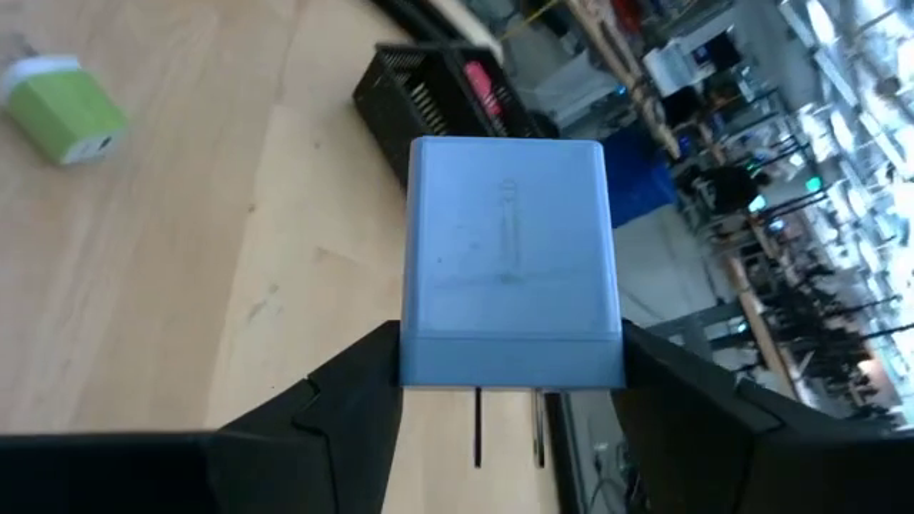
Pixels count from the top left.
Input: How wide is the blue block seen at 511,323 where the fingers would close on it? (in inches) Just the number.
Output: 1.7
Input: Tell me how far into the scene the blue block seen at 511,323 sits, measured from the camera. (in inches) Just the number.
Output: 3.6
